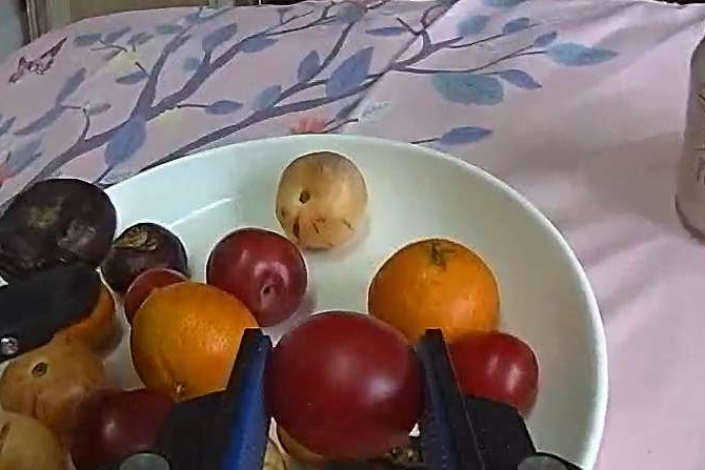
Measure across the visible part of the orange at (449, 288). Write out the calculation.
Actual size ~ 4.3 cm
Endpoints: (369, 293), (497, 286)
Apparent size = sqrt((497 - 369)**2 + (293 - 286)**2) = 128 px
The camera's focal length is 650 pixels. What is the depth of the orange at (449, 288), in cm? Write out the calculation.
Distance from the camera = focal length * actual size / apparent size = 650 * 4.3 / 128 = 21.8 cm
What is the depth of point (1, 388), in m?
0.21
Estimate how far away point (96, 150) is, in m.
0.41
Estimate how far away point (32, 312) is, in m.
0.15
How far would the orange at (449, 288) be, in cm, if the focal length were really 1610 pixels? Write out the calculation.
Distance from the camera = focal length * actual size / apparent size = 1610 * 4.3 / 128 = 54.1 cm
